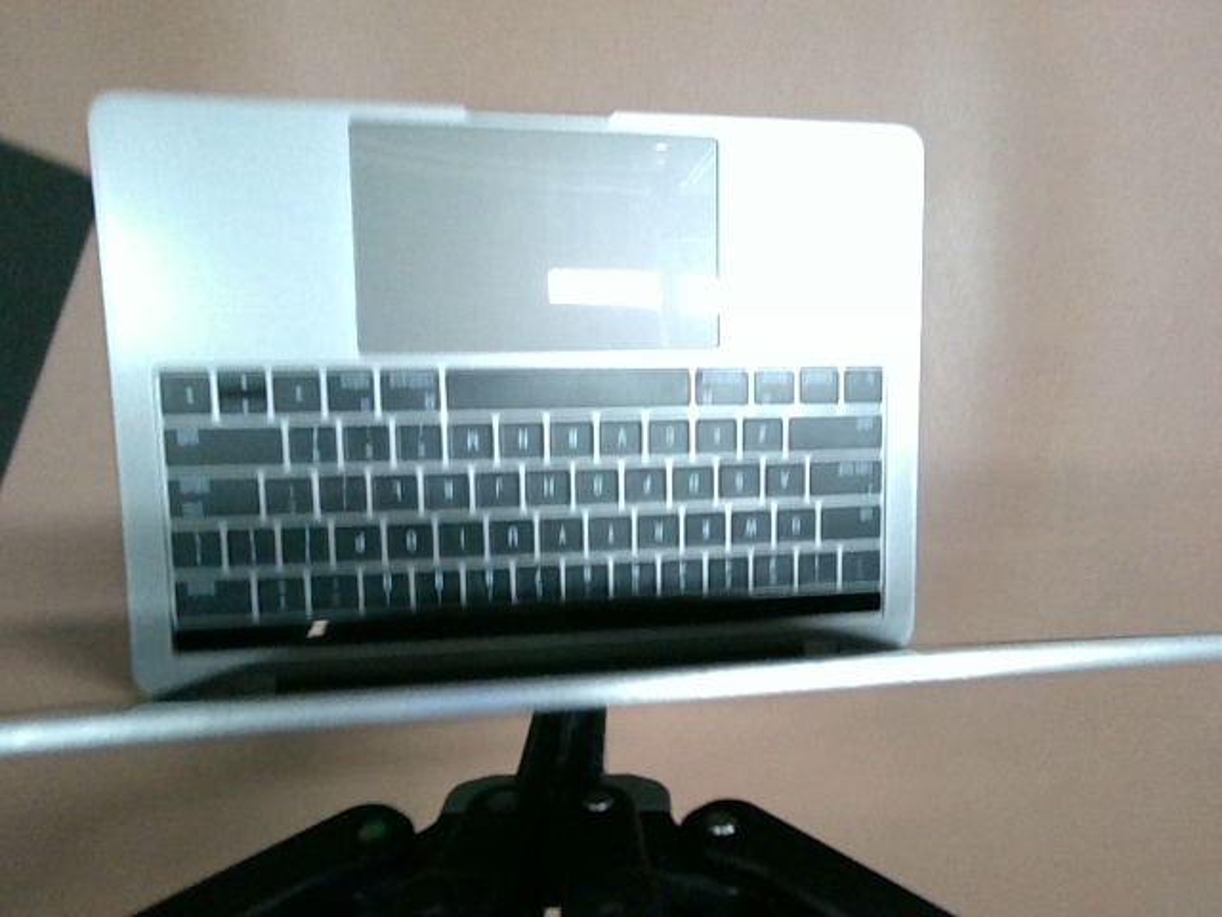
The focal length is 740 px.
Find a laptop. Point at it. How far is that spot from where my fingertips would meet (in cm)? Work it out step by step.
Where the fingertips would meet: at (570, 746), depth ≈ 16.4 cm
Laptop: at (489, 396), depth ≈ 27.4 cm
Ahead = object depth - fingertip depth = 27.4 - 16.4 = 11.0 cm
Right of the fingertips ≈ -3.7 cm
Down from the fingertips ≈ -8.8 cm
Straight-line distance = sqrt(ahead^2 + right^2 + down^2) = sqrt(11.0^2 + (-3.7)^2 + (-8.8)^2) = 14.6 cm
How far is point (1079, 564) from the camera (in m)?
0.322
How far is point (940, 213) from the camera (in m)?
0.299
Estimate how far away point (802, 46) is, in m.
0.286
